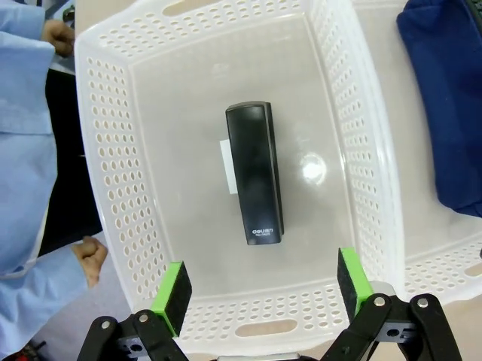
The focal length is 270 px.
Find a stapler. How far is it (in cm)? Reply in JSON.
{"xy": [255, 183], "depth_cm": 20.1}
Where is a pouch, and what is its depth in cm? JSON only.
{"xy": [448, 98], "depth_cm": 18.0}
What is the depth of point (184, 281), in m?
0.130
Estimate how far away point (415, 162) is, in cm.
22.3
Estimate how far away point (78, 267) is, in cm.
36.0
